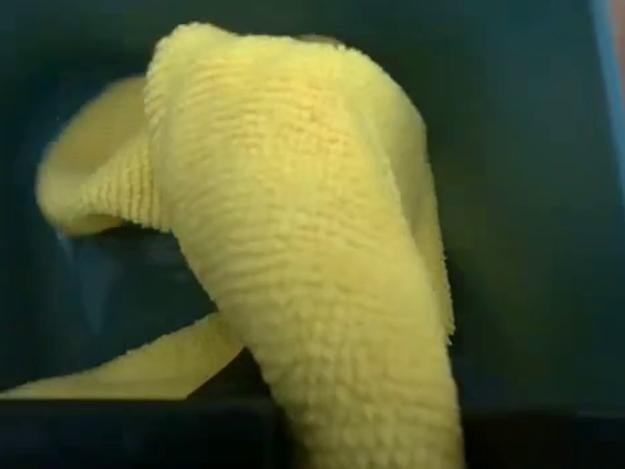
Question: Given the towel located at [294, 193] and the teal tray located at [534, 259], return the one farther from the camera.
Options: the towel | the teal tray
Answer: the teal tray

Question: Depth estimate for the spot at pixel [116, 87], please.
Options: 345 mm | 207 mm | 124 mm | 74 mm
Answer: 124 mm

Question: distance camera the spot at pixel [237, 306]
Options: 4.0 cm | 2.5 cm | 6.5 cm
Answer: 6.5 cm

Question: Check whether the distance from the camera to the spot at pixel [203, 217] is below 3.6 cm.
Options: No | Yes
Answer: No

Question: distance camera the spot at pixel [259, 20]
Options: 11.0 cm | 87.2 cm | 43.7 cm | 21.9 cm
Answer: 11.0 cm

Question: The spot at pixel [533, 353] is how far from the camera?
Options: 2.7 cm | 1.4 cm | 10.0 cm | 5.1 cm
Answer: 10.0 cm

